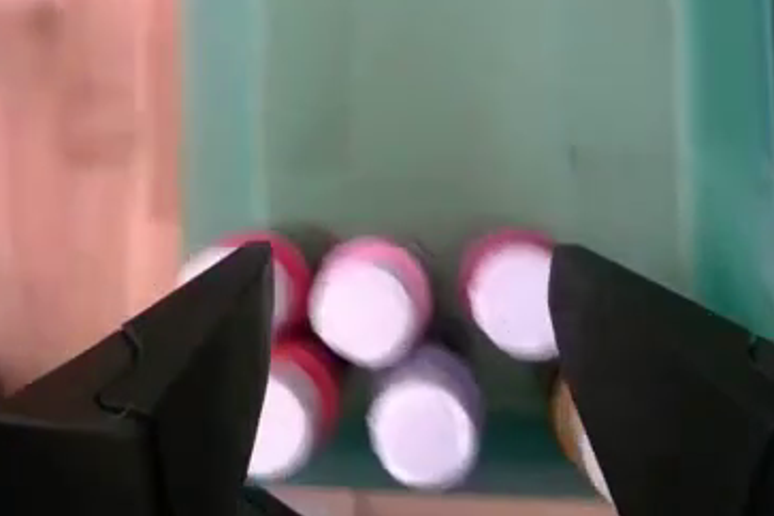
In standard image pixel coordinates, would the check x(the pink-banded paint bottle at (299, 418)) > x(the white cap at (506, 284)) pass? no
If the pink-banded paint bottle at (299, 418) were nudged slightly rightward in the image, would it get farther sideways from the white cap at (506, 284)? no
